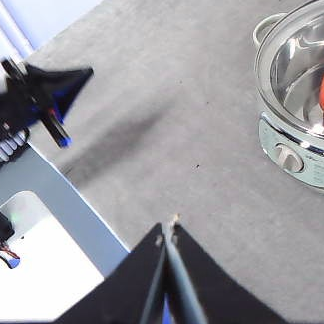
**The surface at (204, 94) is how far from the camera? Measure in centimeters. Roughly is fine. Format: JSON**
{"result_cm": 72}

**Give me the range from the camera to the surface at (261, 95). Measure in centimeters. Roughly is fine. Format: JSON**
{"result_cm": 51}

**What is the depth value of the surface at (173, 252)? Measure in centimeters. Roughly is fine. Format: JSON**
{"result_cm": 11}

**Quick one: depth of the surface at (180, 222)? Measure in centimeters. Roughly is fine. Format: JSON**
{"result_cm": 60}

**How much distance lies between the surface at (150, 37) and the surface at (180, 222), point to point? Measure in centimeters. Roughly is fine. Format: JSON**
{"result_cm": 40}

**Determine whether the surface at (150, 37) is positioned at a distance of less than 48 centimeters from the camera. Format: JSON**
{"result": false}

